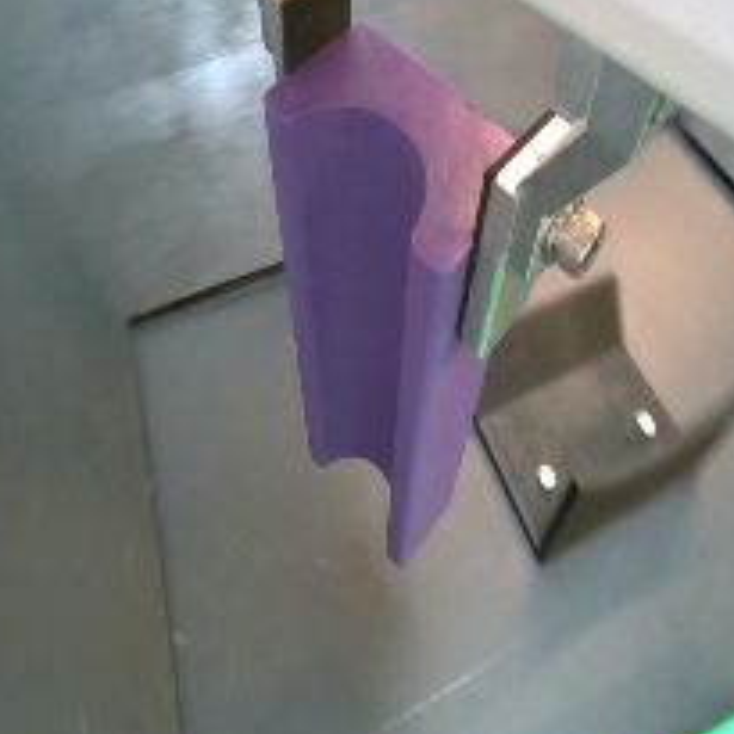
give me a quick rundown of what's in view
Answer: A purple block with a rounded channel down one side is held between the gripper's jaws. Below it, a dark angled bracket with two light holes sits on a grey surface. A bit of something green shows in the bottom right corner.
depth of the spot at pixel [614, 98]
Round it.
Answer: The depth is 9 centimetres.
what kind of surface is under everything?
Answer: It's a smooth, grey, slightly shiny surface with dark seams or edges.
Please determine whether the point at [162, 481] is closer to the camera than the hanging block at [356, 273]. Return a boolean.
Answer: False
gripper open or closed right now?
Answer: Closed on a part
